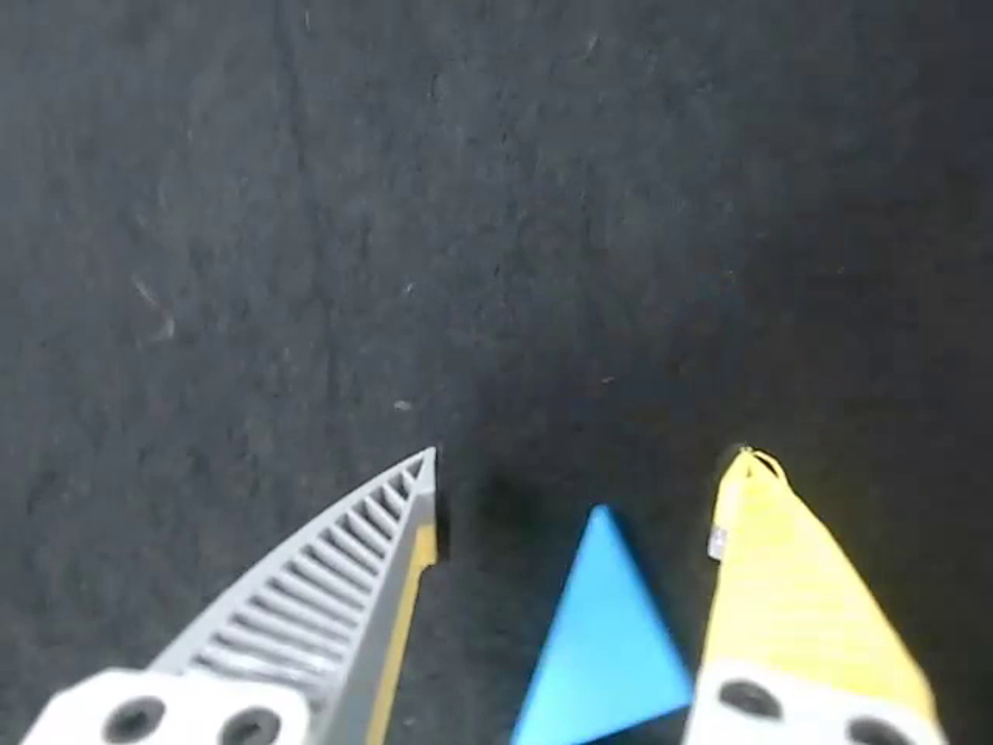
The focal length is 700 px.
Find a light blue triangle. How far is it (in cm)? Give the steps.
Position in the image: (604, 643)
Opposite edges: (550, 623), (688, 671)
Size in the image = sqrt((688 - 550)^2 + (671 - 623)^2) = 146 px
True size ≈ 2.4 cm
Depth = focal length * true size / size in the image = 700 * 2.4 / 146 = 11.5 cm
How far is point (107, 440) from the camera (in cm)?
14.4
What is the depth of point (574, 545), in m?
0.124
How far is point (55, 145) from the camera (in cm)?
14.6
